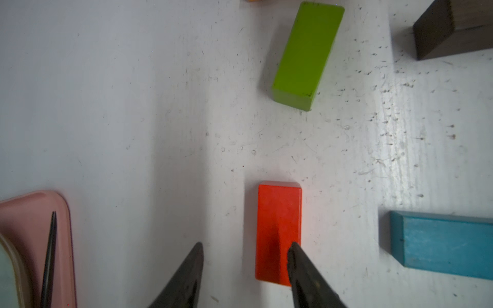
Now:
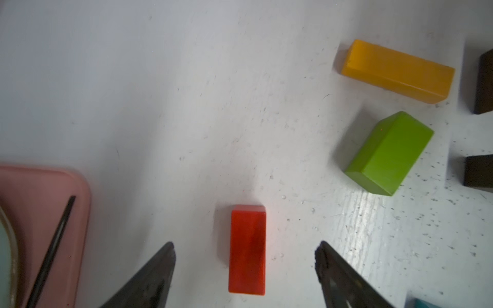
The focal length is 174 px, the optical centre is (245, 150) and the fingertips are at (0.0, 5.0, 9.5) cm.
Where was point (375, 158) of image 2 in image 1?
[283, 69]
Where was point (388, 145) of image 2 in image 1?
[295, 46]
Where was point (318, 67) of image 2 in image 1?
[226, 6]
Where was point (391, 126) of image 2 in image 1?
[295, 24]
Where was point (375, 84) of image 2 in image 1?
out of view
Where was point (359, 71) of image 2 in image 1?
out of view
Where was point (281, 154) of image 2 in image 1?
[211, 108]
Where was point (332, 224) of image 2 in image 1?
[276, 160]
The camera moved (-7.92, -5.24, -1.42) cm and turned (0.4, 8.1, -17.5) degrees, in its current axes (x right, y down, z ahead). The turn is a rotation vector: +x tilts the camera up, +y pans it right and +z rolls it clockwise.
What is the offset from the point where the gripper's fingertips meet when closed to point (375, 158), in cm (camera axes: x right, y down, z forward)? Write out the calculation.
Match in image 1: (283, 69)
Lens distortion: small
Corrected for the turn = (283, 69) rotated by (-0.4, -8.1, 17.5) degrees = (280, 84)
Shift in x = 280 − 375 = -95 px
Pixels from centre = 280 − 245 = 35 px
Depth = (focal length × move right − pixels from centre × move ahead) / shift = (174 × (-7.92) − 35 × (-1.42)) / (-95) = (-1378.08 − (-49.7)) / (-95) = -1328.38 / (-95) = 14.0 cm
Right of the camera = (x − centre x) × depth / focal length = (375 − 245) × 14.0 / 174 = 10.5 cm
Down from the camera = (y − centre y) × depth / focal length = (158 − 150) × 14.0 / 174 = 0.6 cm
Offset = (right, down, depth) − fingertips = (10.5, 0.6, 14.0) − (0.0, 5.0, 9.5) = (10.5, -4.4, 4.5) cm
Would closing now pinch that exact spot? no
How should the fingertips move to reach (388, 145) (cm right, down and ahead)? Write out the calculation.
Match in image 1: (295, 46)
Lens distortion: small
Corrected for the turn = (295, 46) rotated by (-0.4, -8.1, 17.5) degrees = (297, 67)
Shift in x = 297 − 388 = -91 px
Pixels from centre = 297 − 245 = 52 px
Depth = (focal length × move right − pixels from centre × move ahead) / shift = (174 × (-7.92) − 52 × (-1.42)) / (-91) = (-1378.08 − (-73.84)) / (-91) = -1304.24 / (-91) = 14.3 cm
Right of the camera = (x − centre x) × depth / focal length = (388 − 245) × 14.3 / 174 = 11.8 cm
Down from the camera = (y − centre y) × depth / focal length = (145 − 150) × 14.3 / 174 = -0.4 cm
Offset = (right, down, depth) − fingertips = (11.8, -0.4, 14.3) − (0.0, 5.0, 9.5) = (11.8, -5.4, 4.8) cm
Would closing now pinch that exact spot? no
